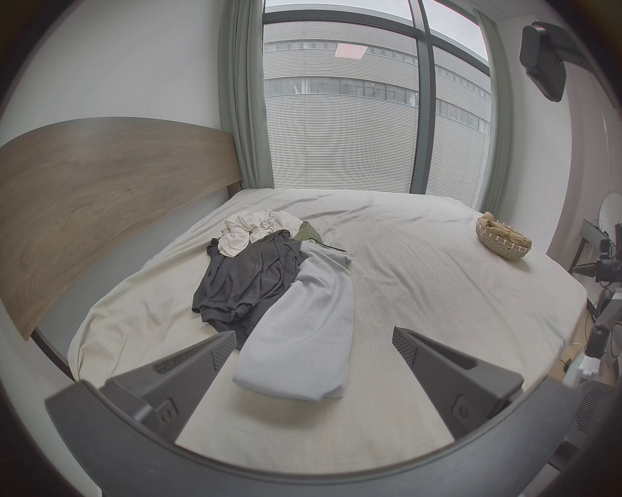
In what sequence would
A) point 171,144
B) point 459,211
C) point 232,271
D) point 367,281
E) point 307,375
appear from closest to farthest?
point 307,375 < point 232,271 < point 367,281 < point 171,144 < point 459,211

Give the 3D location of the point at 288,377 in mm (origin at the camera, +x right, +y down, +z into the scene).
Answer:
(-26, 143, 157)

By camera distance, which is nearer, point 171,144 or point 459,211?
point 171,144

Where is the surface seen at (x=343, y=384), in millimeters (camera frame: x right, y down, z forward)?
(39, 164, 166)

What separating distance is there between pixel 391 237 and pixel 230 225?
0.530 m

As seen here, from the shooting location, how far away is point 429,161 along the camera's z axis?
1212mm

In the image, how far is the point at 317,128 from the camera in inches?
47.75

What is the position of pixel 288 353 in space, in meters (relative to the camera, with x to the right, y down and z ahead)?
(-0.028, 0.126, 0.181)

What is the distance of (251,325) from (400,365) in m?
0.233

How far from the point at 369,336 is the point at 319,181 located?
1.402 m

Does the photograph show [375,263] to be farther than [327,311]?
Yes

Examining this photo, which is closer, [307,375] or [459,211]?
[307,375]

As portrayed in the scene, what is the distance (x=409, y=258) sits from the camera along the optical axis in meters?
0.448

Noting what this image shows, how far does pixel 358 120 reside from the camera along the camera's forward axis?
117.5 centimetres

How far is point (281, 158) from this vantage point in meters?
1.330

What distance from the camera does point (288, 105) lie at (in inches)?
43.69

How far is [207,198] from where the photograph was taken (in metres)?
0.818

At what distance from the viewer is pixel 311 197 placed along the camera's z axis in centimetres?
101.3

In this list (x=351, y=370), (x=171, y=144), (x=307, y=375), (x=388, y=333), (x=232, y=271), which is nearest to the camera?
(x=307, y=375)

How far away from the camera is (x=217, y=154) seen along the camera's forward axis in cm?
89.1

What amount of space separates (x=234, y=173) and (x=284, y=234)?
3.167 feet

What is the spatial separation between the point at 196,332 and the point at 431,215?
1.061 metres

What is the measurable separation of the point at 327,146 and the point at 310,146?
0.471ft
